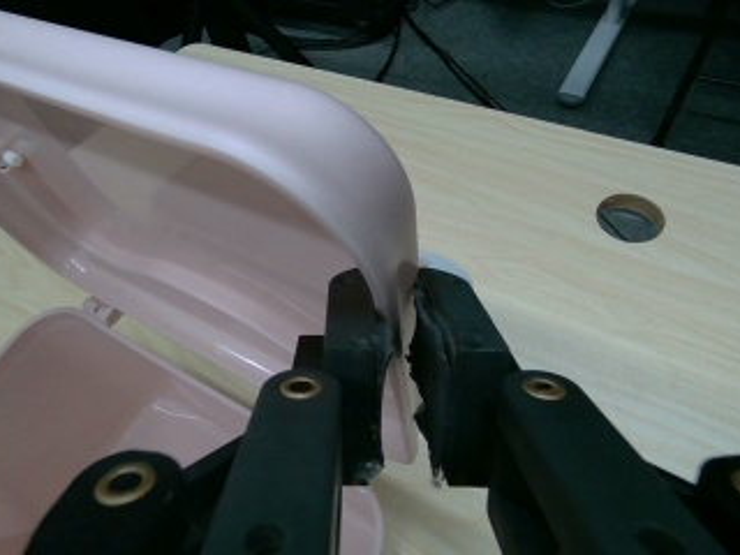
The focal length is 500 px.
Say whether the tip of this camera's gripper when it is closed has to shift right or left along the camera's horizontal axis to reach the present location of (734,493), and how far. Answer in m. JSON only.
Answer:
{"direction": "right", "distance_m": 0.036}

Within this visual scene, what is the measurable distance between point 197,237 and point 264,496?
175 millimetres

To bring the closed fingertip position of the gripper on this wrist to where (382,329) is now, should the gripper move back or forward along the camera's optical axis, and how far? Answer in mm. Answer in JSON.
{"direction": "back", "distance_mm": 27}

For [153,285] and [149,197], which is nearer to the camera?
[149,197]

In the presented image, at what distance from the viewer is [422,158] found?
1.519ft

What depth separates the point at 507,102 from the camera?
4.520ft

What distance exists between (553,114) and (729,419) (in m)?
1.171

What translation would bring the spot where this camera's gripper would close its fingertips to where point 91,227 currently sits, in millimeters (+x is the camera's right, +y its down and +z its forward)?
(-140, -31, 126)

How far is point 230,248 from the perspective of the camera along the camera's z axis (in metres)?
0.207

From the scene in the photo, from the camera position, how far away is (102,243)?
241mm

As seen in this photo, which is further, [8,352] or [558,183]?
[558,183]

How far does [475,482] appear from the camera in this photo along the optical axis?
3.21 inches

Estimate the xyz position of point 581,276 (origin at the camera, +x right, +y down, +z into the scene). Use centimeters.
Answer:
(15.6, -0.1, 37.7)

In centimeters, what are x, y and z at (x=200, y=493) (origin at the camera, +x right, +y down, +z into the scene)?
(-2.2, 2.8, 6.4)

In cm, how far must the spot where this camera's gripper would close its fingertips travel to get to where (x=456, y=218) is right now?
32.0

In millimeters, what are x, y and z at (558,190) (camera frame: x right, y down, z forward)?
(156, -72, 423)

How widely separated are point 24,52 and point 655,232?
0.417 metres

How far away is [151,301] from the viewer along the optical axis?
24.3cm

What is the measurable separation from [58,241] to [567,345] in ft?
1.034

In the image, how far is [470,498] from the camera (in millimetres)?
305

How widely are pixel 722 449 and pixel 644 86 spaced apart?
4.281ft

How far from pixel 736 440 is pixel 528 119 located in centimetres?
30.5

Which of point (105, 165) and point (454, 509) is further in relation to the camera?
point (454, 509)

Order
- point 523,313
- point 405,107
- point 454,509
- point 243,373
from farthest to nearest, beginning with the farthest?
point 405,107
point 523,313
point 454,509
point 243,373

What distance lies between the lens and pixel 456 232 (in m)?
0.413

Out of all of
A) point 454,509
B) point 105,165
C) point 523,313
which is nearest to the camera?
point 105,165

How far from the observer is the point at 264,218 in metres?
0.179
